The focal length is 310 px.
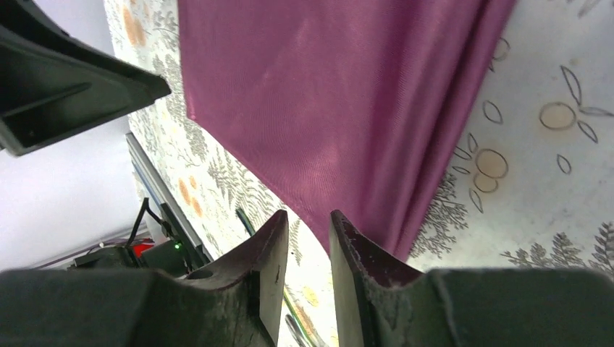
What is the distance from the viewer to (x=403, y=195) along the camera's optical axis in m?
0.14

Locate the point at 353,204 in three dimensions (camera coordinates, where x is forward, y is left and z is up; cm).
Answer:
(16.0, -2.2, -1.4)

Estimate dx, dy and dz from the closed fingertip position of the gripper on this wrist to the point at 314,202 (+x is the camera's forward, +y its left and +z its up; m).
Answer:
(0.037, -0.004, 0.003)

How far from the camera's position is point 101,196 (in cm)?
70.3

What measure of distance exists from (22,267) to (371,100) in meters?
0.88

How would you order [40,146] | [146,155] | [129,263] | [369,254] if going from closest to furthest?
1. [369,254]
2. [40,146]
3. [129,263]
4. [146,155]

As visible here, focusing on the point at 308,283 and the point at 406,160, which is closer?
the point at 406,160

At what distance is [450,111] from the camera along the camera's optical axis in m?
0.11

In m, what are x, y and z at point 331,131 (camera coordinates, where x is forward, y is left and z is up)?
(0.160, -0.011, 0.023)

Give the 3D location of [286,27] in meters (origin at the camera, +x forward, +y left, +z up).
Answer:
(0.163, 0.012, 0.078)

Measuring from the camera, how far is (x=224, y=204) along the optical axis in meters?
0.33

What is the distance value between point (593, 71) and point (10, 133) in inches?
10.55

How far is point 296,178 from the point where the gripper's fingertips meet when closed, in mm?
49

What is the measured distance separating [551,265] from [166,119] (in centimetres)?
40.0

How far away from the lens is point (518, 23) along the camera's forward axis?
90mm

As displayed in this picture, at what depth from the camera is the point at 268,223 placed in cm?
12.2

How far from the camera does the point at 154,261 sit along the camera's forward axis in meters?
0.47

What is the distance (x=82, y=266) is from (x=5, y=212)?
326mm

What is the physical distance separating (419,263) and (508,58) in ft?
0.31

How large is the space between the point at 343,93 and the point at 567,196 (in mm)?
93

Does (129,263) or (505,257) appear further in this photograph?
(129,263)

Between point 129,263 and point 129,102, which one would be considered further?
point 129,263

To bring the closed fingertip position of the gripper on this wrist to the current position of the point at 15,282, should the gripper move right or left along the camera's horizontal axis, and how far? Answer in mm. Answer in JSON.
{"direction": "left", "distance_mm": 30}

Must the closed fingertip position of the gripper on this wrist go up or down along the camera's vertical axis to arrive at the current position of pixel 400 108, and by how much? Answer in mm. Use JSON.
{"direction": "up", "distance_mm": 46}

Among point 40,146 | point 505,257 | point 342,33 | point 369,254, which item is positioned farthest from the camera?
point 40,146

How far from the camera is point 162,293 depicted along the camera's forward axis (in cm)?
3.3

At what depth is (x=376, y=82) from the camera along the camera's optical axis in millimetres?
129
